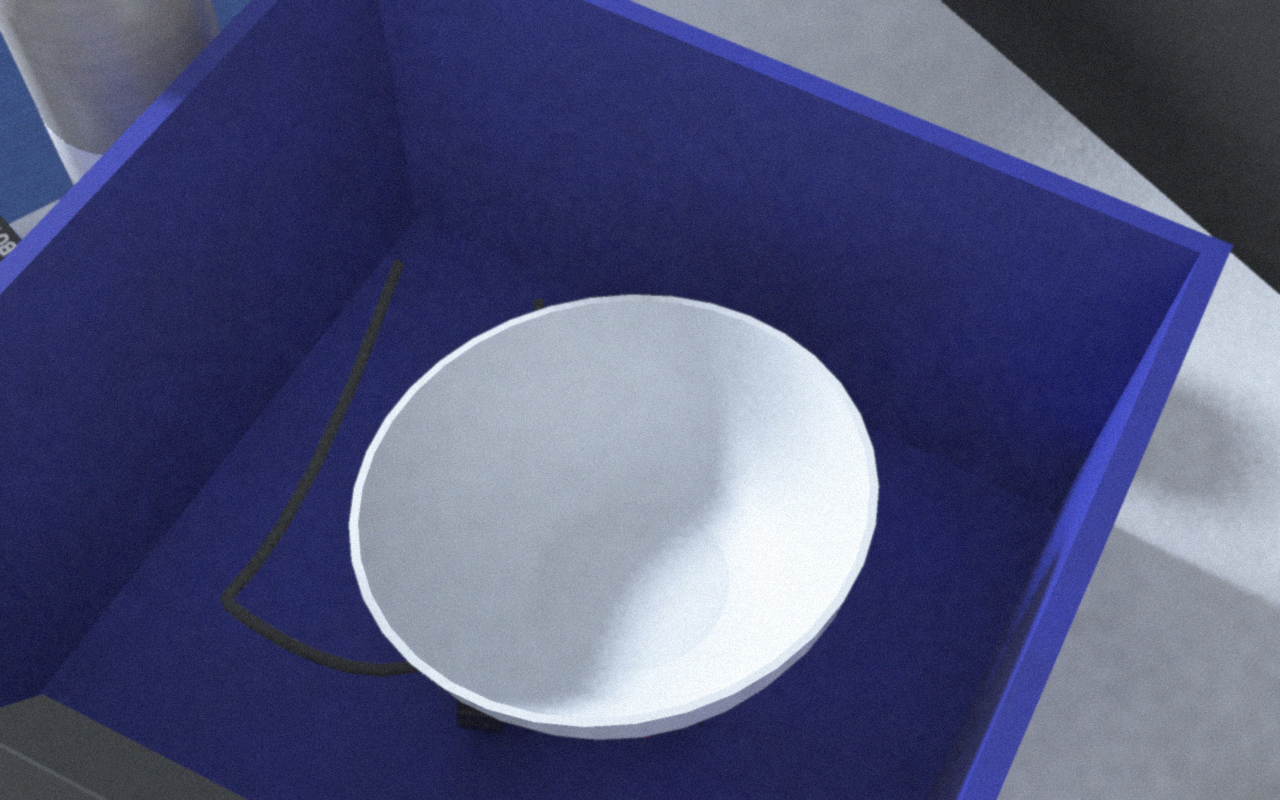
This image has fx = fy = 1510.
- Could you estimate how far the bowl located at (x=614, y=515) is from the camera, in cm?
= 60.1
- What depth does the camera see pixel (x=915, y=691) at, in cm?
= 70.9
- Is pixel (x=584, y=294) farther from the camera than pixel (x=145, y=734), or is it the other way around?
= pixel (x=584, y=294)
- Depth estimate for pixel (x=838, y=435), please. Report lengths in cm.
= 55.3
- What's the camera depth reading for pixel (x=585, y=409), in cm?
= 60.8
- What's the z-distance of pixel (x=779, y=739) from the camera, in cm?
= 69.6
